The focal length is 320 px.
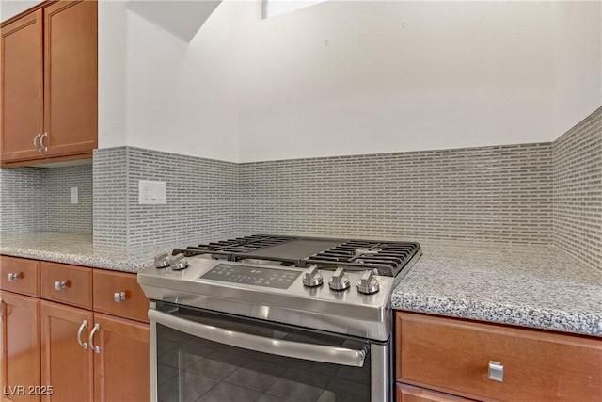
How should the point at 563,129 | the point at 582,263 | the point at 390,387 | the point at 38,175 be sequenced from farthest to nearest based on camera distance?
1. the point at 38,175
2. the point at 563,129
3. the point at 582,263
4. the point at 390,387

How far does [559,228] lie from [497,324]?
836mm

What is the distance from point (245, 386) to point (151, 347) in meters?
0.37

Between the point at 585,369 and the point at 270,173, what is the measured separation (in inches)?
60.7

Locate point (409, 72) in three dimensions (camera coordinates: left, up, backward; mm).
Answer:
(-518, 610, -1546)

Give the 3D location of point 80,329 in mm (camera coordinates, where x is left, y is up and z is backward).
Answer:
(823, -477, -1209)

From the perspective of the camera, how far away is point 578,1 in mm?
1058

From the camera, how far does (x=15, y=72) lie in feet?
6.18

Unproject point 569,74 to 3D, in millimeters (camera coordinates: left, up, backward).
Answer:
(-941, 442, -1135)

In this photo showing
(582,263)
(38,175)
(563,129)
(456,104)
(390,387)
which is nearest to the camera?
(390,387)

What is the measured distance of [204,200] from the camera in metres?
1.77

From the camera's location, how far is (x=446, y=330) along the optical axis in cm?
69

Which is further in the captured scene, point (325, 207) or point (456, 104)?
point (325, 207)

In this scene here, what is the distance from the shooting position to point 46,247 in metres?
1.46

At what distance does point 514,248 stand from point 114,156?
176cm

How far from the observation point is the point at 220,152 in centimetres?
187

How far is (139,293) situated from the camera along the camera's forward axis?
1.10 m

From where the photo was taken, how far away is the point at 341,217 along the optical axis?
168cm

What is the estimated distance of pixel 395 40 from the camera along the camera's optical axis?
1573 millimetres

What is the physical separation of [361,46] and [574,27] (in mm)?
850

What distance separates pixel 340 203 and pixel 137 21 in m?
1.26

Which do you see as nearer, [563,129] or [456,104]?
[563,129]

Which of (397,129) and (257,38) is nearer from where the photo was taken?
(397,129)
